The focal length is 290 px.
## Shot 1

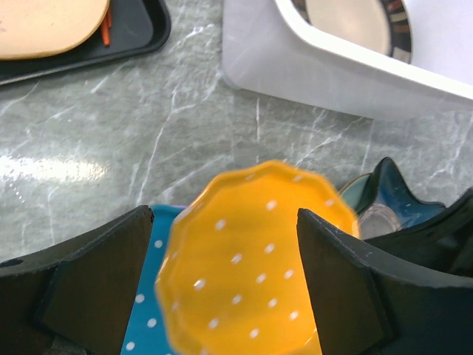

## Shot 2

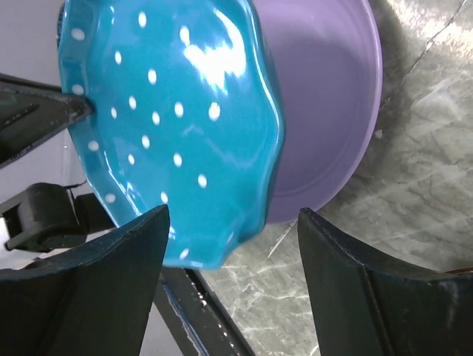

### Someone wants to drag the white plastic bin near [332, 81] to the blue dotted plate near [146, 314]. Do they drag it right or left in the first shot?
Left

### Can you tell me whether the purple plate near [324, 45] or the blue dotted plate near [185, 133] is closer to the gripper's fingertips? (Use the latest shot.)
The blue dotted plate

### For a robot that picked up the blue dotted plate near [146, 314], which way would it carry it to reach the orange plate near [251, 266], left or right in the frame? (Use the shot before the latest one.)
Right

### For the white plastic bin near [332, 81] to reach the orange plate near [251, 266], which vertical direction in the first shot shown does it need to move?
Down

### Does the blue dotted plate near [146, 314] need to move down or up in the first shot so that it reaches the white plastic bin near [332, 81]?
Up

